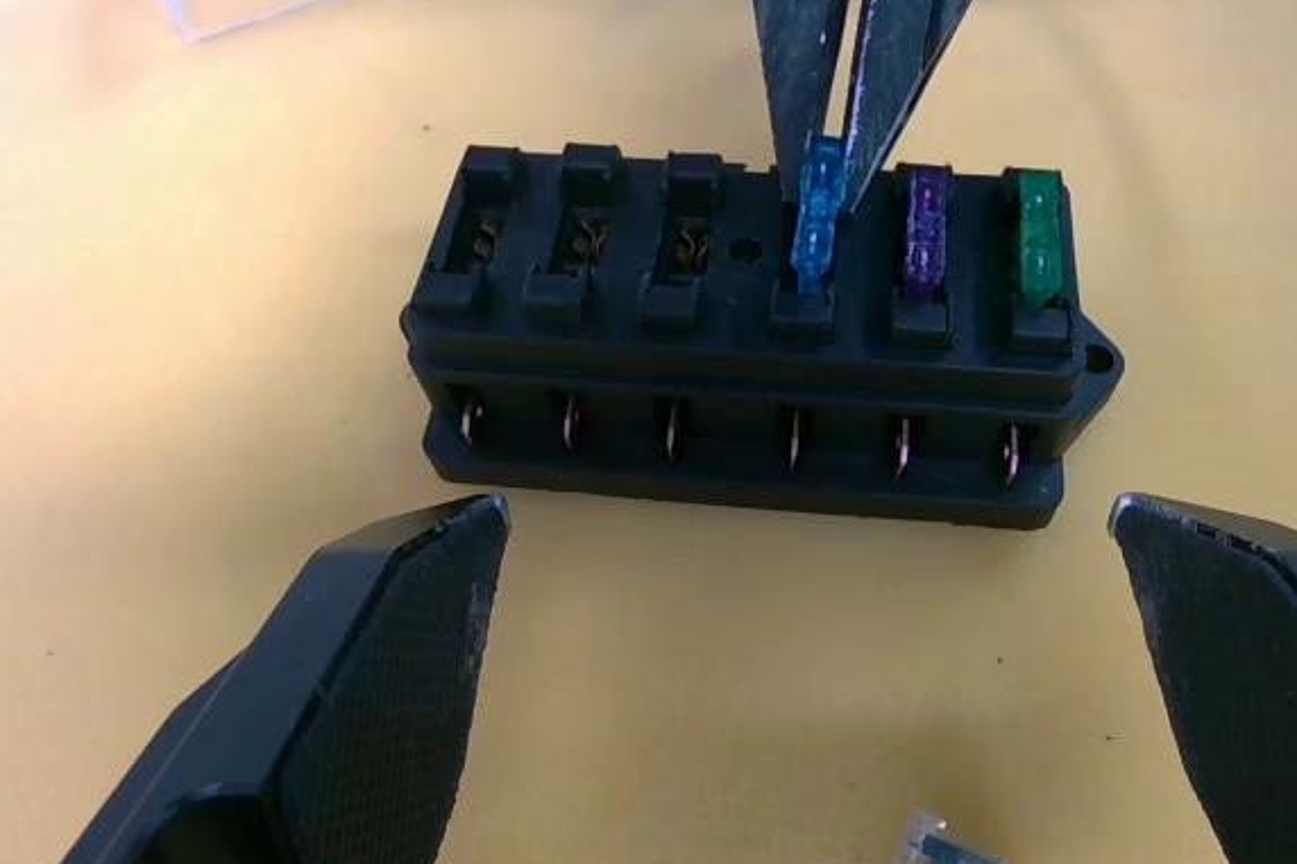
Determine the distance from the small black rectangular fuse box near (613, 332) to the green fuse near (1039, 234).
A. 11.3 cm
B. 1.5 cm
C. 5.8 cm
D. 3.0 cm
C.
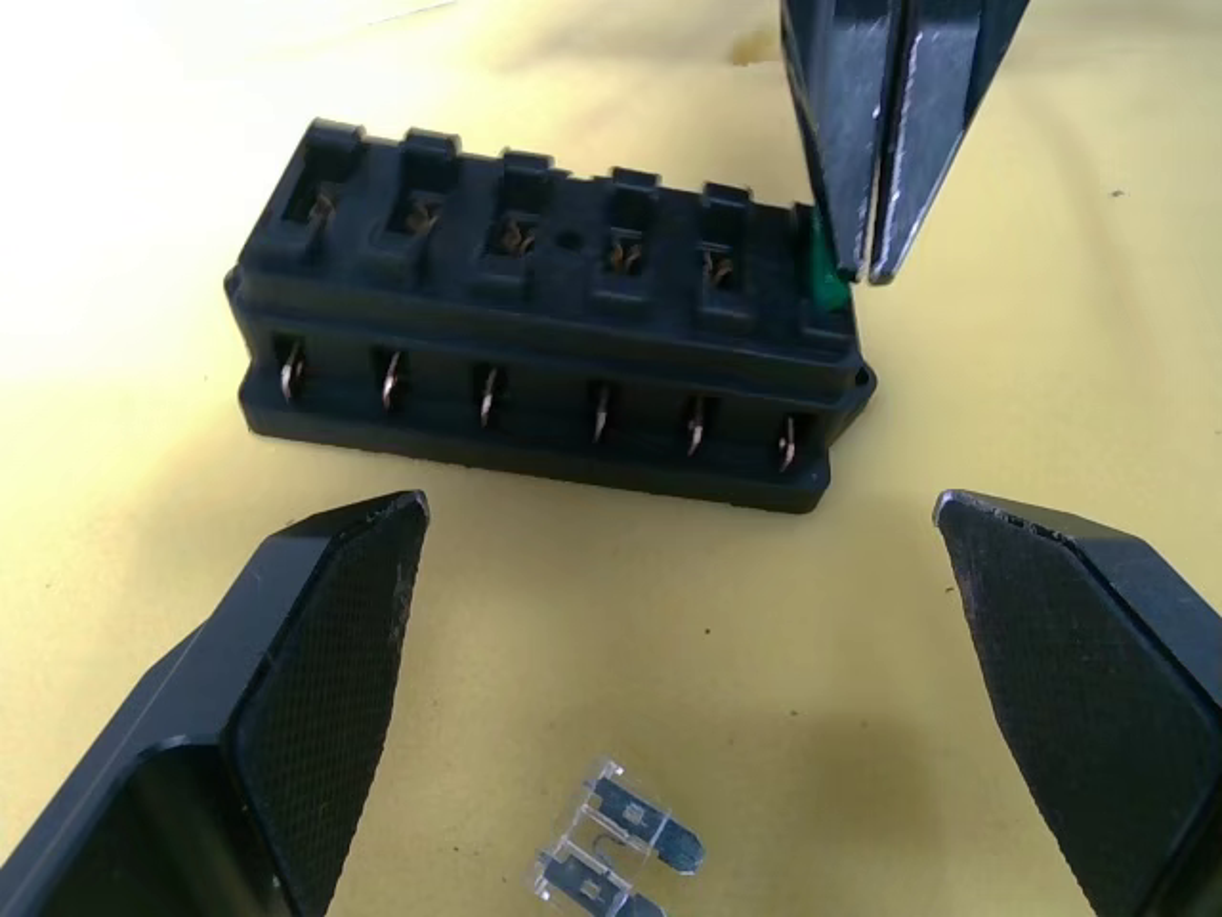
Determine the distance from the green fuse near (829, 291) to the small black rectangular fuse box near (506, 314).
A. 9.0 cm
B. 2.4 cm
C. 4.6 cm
C.
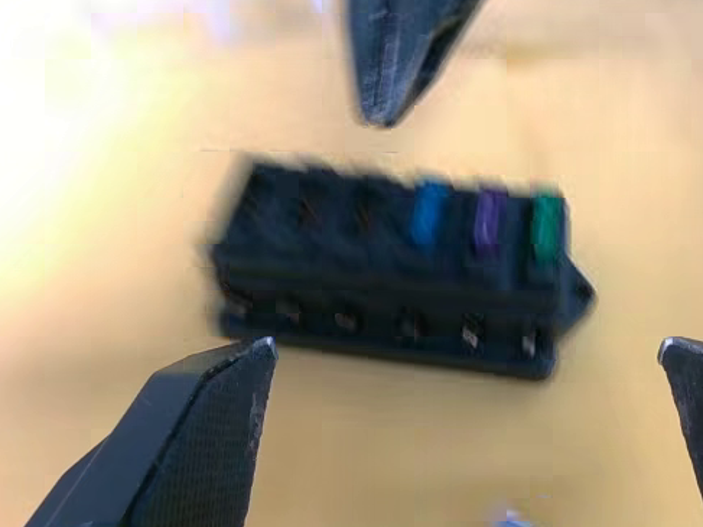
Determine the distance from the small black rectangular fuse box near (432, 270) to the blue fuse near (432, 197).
2.3 cm
